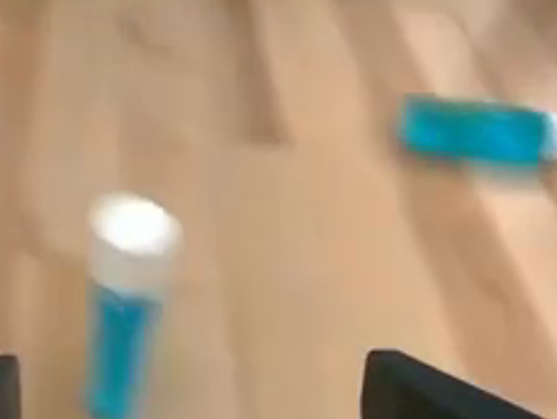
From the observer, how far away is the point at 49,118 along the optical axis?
396 mm

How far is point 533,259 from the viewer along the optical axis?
1.268 feet

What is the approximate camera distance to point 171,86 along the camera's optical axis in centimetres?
43.3

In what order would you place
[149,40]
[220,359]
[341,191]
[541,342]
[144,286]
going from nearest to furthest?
[144,286]
[220,359]
[541,342]
[341,191]
[149,40]

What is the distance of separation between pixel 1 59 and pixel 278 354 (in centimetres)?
23.4

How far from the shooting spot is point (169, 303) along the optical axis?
1.063 ft

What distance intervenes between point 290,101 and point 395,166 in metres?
0.07

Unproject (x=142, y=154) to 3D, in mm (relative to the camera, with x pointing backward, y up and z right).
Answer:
(-388, 27, -68)

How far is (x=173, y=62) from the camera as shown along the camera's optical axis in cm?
44.9

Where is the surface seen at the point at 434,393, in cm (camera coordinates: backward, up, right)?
(-9.4, -2.1, 1.7)

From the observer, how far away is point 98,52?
444 millimetres

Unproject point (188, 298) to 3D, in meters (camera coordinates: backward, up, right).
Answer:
(-0.328, -0.037, -0.038)

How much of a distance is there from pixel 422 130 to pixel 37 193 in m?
0.20

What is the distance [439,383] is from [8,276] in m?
0.26

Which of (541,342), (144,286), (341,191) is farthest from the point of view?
(341,191)

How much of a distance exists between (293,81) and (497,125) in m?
0.11

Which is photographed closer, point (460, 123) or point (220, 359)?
point (220, 359)

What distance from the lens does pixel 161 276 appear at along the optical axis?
23.5cm

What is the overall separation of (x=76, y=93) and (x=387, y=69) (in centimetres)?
18.3

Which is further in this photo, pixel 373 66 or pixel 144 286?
pixel 373 66

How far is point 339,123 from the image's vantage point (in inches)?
17.14

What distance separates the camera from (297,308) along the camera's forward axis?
33.7 centimetres

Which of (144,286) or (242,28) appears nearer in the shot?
(144,286)
